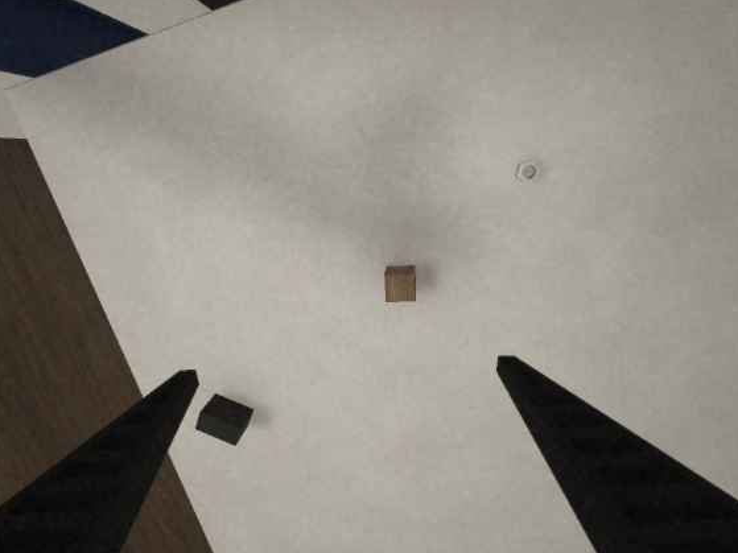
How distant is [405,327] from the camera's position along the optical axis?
0.390 meters

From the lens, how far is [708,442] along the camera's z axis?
0.391 meters

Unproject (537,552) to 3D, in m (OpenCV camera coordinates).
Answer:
(0.191, 0.314, 0.451)

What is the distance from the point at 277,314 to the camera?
1.317 feet

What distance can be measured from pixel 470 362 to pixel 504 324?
0.166ft

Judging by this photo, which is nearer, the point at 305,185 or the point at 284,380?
the point at 305,185

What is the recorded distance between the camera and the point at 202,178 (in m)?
0.370

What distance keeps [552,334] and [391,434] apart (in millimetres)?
194

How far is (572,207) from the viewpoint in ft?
1.128

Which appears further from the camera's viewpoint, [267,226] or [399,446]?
[399,446]

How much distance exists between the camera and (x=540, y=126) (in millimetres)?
329

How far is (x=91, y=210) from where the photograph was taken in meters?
0.391

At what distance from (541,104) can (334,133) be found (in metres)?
0.167

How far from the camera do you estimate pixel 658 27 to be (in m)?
0.303

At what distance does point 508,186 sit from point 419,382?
0.204 m

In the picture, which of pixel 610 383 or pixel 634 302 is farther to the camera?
pixel 610 383

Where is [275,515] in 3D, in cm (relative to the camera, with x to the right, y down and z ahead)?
(-11.7, 29.7, 48.0)
